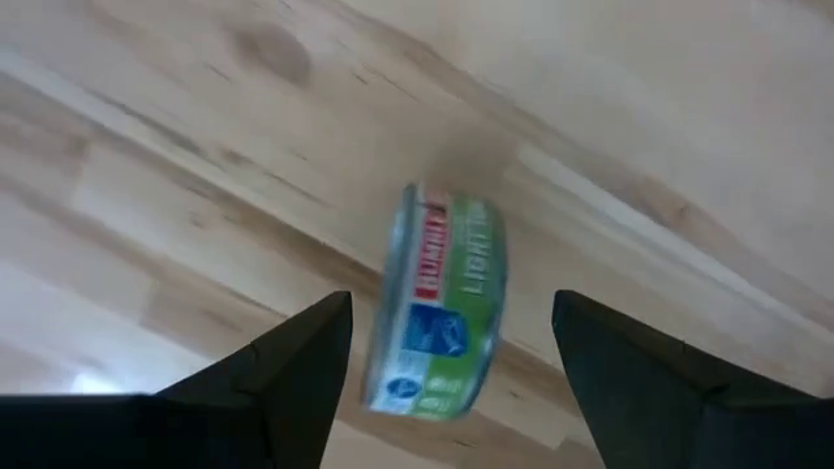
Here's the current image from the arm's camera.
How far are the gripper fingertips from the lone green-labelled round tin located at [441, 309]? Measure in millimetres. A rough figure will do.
16

